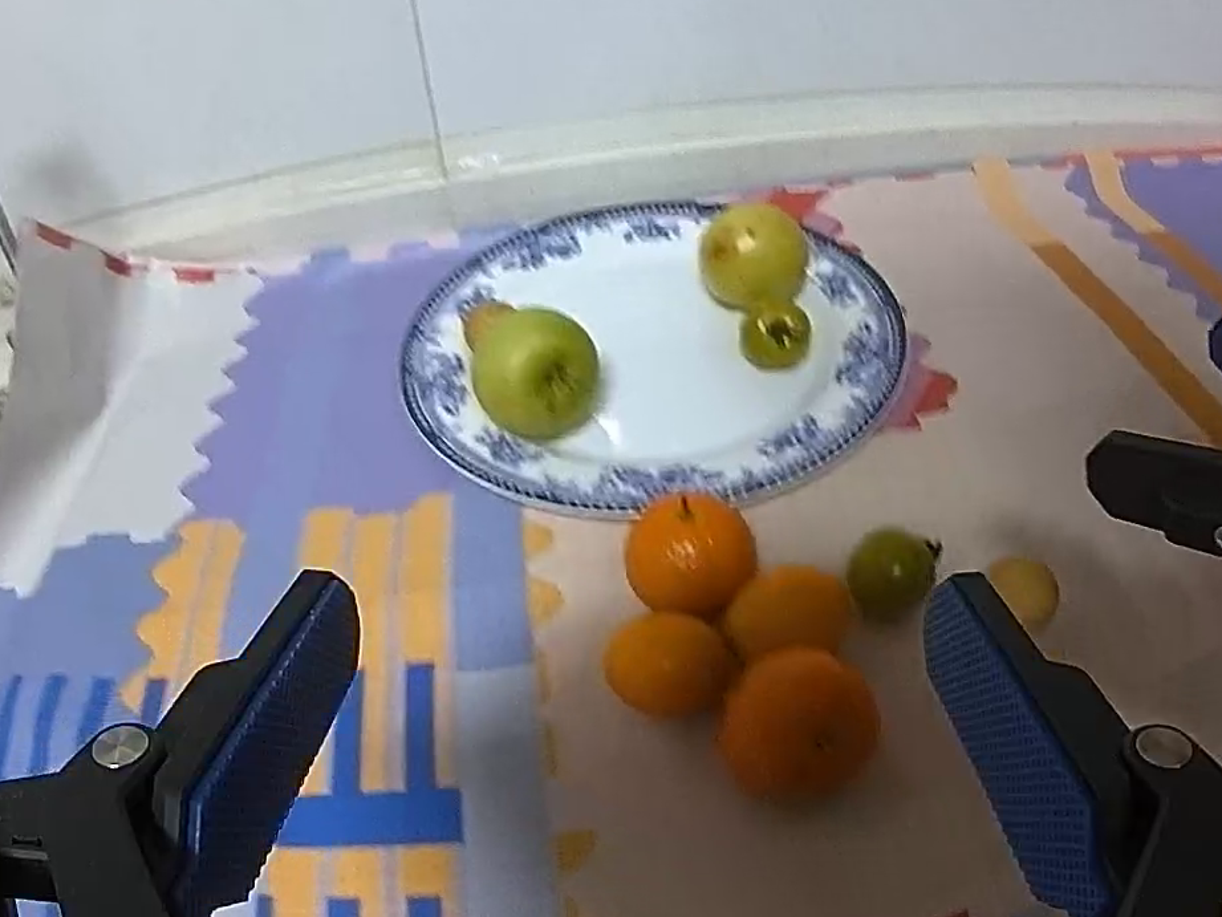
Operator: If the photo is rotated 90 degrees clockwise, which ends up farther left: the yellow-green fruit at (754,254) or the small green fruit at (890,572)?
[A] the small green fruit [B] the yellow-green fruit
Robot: A
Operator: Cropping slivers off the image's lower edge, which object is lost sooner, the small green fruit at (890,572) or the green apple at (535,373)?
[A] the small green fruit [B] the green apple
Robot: A
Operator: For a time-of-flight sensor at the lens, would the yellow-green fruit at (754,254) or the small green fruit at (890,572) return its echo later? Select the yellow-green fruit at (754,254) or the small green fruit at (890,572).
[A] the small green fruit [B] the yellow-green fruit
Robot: B
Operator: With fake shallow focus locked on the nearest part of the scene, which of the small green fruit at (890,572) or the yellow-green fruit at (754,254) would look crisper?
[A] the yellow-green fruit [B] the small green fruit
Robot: B
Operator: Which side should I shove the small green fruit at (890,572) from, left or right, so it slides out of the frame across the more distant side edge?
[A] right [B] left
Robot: A
